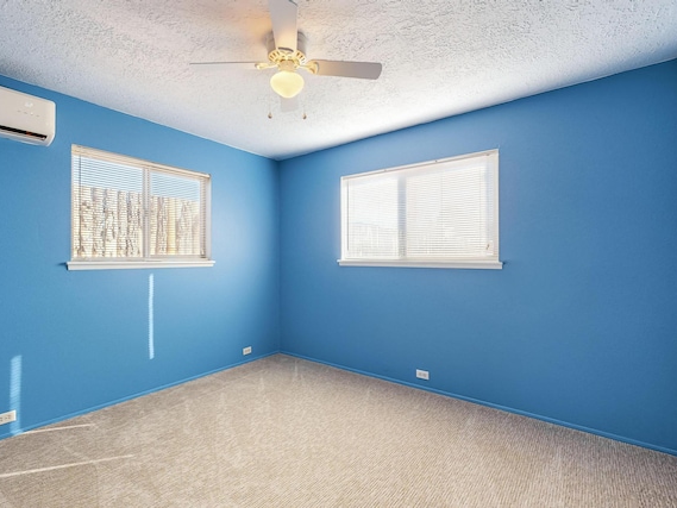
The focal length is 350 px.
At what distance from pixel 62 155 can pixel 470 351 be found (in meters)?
3.66

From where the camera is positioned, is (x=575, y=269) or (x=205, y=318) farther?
(x=205, y=318)

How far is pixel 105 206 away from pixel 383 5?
2.77 meters

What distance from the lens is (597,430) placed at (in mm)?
2395

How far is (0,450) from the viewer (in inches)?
92.9

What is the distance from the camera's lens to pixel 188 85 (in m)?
2.59

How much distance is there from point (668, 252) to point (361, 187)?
2.65 meters

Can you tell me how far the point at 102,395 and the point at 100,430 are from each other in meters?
0.46

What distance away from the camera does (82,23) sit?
1919mm

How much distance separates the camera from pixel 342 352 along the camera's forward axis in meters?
3.96

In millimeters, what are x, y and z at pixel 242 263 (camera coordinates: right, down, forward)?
(-1127, 113, 4173)

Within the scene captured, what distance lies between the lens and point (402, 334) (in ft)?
11.3

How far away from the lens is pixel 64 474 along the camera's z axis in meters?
2.10

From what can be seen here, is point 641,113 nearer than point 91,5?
No

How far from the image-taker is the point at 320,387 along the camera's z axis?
3415 mm

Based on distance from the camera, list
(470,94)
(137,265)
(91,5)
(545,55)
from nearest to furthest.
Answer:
1. (91,5)
2. (545,55)
3. (470,94)
4. (137,265)

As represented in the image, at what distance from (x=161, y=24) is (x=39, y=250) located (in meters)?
1.92

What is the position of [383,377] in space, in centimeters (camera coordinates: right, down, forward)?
(47, 128, 361)

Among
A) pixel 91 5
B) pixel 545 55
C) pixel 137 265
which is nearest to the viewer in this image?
pixel 91 5

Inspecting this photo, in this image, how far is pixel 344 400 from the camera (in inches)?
122

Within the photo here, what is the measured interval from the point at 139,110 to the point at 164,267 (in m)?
1.42

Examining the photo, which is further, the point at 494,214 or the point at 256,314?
the point at 256,314

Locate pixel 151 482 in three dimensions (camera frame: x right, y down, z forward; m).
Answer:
(-1.04, 1.28, 2.01)
